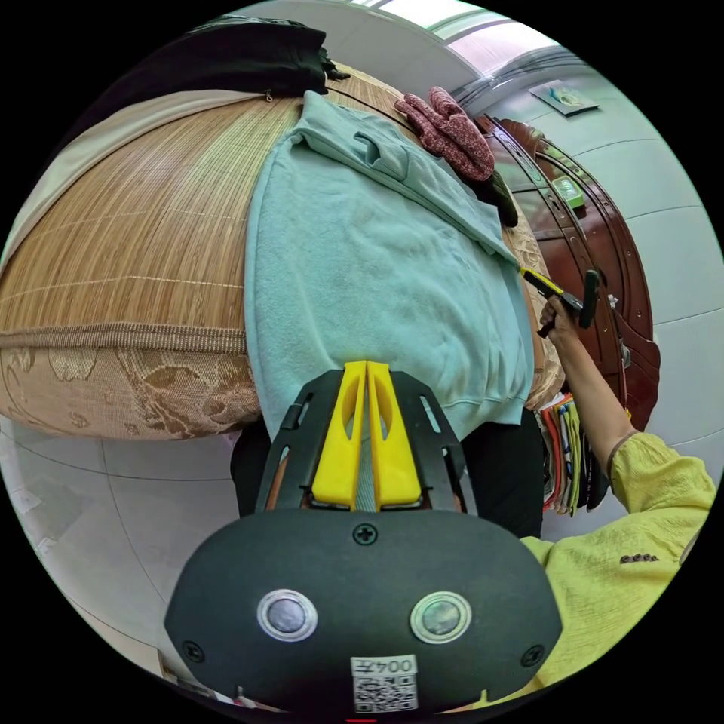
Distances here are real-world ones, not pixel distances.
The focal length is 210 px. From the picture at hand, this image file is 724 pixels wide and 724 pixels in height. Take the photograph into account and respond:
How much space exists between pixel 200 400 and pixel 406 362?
0.639 feet

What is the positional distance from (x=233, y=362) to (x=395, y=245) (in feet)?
0.778

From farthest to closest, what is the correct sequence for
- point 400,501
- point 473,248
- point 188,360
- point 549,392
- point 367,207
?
point 549,392 > point 473,248 > point 367,207 > point 188,360 > point 400,501

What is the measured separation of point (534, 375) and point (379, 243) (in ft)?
2.059

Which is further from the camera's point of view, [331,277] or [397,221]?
[397,221]

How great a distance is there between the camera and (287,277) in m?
0.145

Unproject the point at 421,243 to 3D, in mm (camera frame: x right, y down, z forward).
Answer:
(88, -189, 285)

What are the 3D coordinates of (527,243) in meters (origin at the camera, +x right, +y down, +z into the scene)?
(0.776, -0.590, 0.725)

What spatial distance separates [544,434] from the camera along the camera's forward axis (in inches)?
24.17

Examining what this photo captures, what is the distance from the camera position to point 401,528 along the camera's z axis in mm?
47

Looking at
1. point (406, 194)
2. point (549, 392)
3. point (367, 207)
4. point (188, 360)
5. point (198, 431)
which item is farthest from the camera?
point (549, 392)

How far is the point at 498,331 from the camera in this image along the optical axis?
1.206 feet

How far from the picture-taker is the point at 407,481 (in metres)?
0.065

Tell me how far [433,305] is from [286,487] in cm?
26.5

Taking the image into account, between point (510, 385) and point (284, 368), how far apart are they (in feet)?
1.385

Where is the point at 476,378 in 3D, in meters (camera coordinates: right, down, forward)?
(0.172, 0.015, 0.299)

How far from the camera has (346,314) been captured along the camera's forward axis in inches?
7.55

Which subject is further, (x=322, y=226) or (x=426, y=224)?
(x=426, y=224)

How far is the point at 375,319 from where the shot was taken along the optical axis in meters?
0.210

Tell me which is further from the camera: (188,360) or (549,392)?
(549,392)

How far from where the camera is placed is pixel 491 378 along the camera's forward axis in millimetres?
335

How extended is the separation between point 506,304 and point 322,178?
1.566 ft

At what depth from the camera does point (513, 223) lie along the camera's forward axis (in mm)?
700
